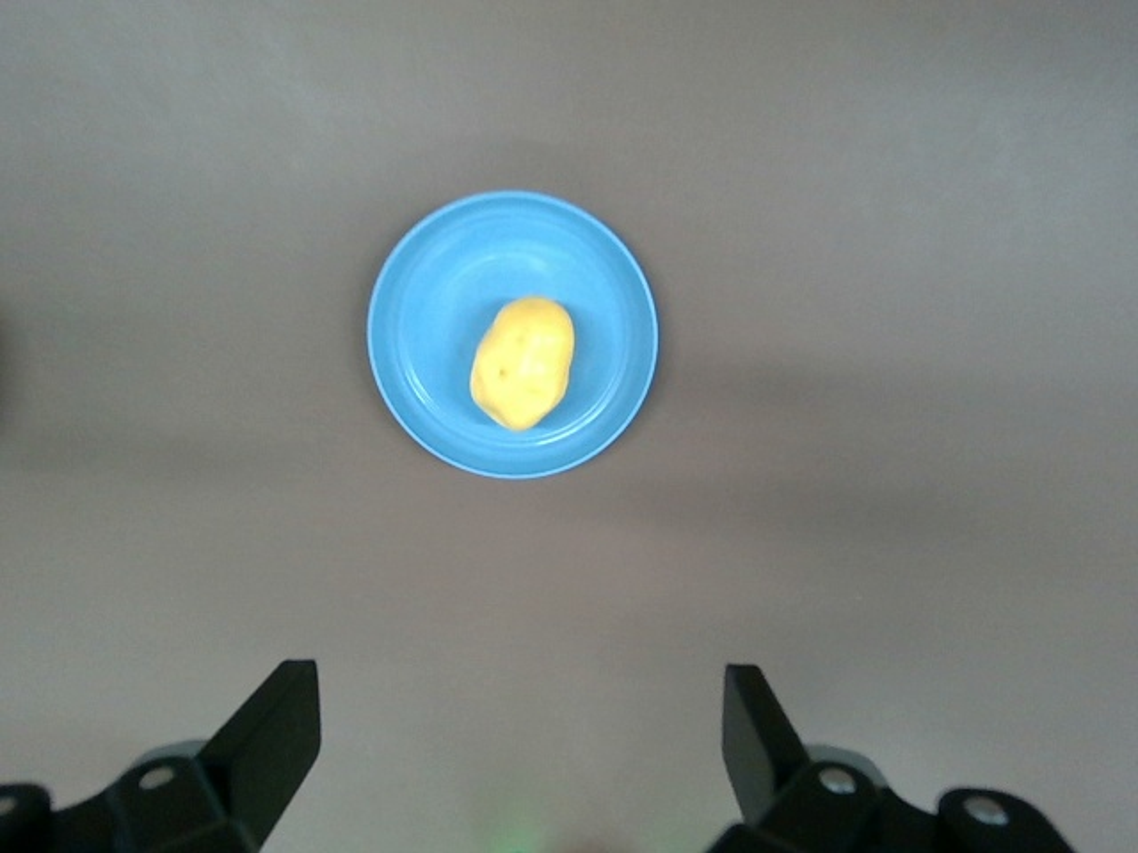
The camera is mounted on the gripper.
In a smallest-to-largest lineup, would putting the lumpy yellow potato after the blue plate located at x=488, y=249 be a mistake?
Yes.
A snug case is made for the lumpy yellow potato and another for the blue plate located at x=488, y=249. Which case should the gripper reach for to store the blue plate located at x=488, y=249, the bigger box or the smaller box?
The bigger box.
